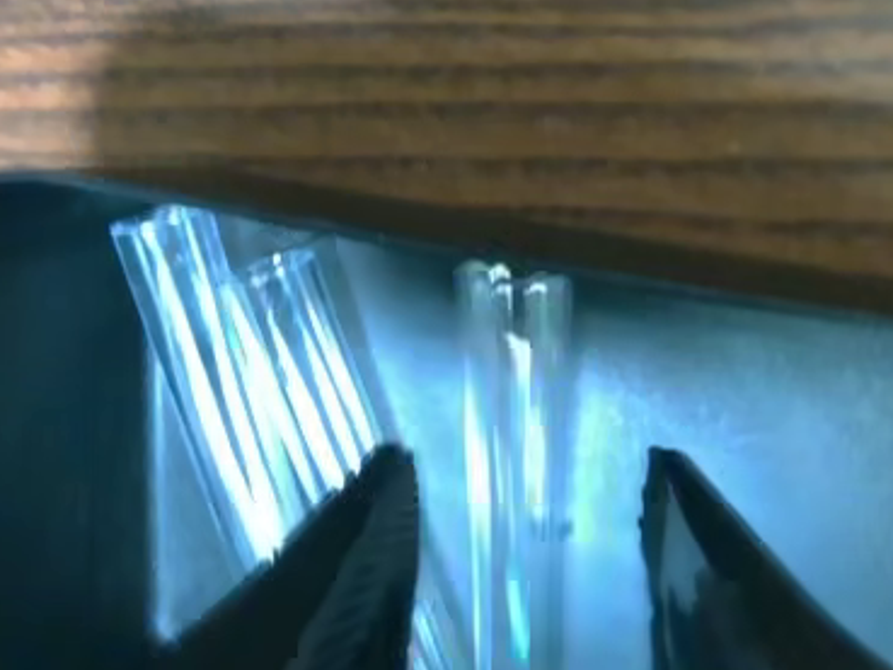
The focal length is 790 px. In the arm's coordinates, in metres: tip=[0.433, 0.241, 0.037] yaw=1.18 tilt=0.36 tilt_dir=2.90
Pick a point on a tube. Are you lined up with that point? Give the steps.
Tube: at (511, 330)
Where the gripper would land: (567, 345)
Error right in the picture: about -0.011 m
Error up in the picture: about 0.003 m
Picture right, in the arm's axes = (cos(yaw), sin(yaw)) = (cos(1.18), sin(1.18)) = (0.381, 0.925)
Picture up, in the arm's axes = (-sin(yaw), cos(yaw)) = (-0.925, 0.381)
Move = error right * picture right + error up * picture up = -0.011 * (0.381, 0.925) + 0.003 * (-0.925, 0.381) = (-0.007, -0.009) m
New position = tip + move = (0.433, 0.241) + (-0.007, -0.009) = (0.426, 0.232) m
Length of the move = sqrt((-0.007)^2 + (-0.009)^2) = 0.011 m
Lined up (within 0.02 m)? 0.011 < 0.02, so yes
